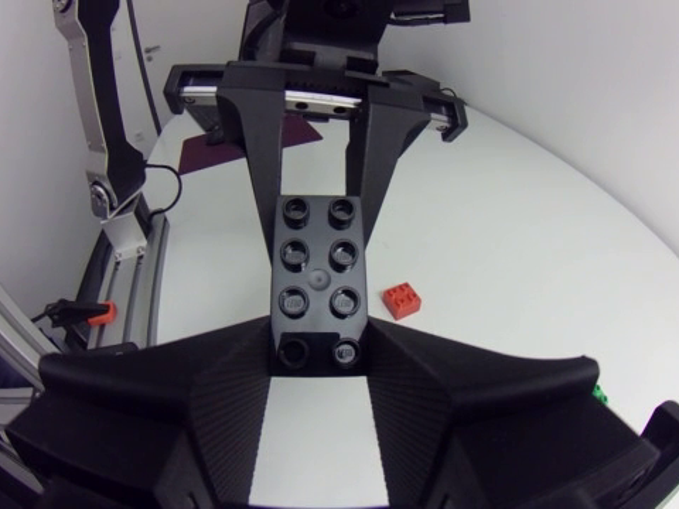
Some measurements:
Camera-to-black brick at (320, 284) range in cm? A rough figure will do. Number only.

11

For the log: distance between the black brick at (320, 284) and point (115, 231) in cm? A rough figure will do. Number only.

41

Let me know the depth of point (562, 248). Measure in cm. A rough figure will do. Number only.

41

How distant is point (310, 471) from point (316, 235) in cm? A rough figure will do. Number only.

23

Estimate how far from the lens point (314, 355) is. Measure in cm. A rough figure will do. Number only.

10

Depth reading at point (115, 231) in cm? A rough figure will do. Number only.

37

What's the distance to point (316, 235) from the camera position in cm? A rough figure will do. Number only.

11

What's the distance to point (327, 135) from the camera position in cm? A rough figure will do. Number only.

75

